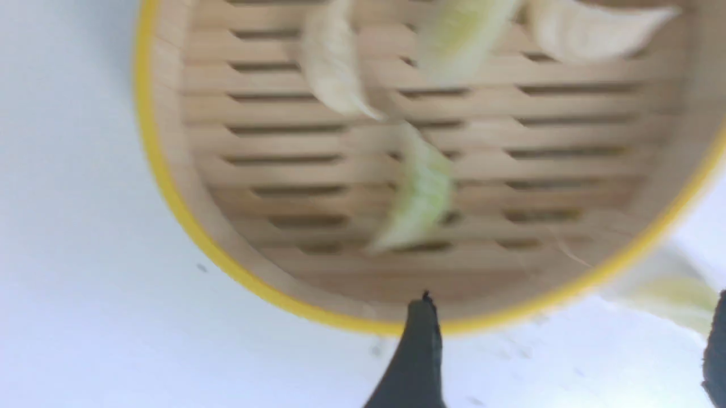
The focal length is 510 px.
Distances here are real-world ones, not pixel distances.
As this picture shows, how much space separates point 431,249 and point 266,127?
86 millimetres

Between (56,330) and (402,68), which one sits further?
(56,330)

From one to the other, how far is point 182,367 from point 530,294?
17.5 centimetres

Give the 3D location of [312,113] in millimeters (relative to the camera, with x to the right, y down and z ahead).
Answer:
(-26, -42, 216)

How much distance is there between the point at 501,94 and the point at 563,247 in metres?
0.068

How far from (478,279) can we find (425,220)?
0.118 ft

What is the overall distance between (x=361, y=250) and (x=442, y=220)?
3.7cm

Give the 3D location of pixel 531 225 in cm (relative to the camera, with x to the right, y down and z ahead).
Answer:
(6.6, 0.5, 21.5)

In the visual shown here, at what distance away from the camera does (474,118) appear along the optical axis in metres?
0.214

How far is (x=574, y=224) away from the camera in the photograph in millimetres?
211

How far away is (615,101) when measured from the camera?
0.208 m

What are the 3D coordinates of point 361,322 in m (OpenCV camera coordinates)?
(-0.005, 0.042, 0.196)

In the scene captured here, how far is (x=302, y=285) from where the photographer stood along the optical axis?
214mm

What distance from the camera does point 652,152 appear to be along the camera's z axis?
0.661 ft

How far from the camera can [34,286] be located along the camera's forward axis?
0.841 ft

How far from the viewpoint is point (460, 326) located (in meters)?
0.192

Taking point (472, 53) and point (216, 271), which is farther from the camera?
point (216, 271)

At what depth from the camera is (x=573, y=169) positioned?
0.212m

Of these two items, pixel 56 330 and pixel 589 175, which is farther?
pixel 56 330

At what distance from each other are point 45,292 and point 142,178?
0.077 metres

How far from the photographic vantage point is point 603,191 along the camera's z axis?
0.685 feet
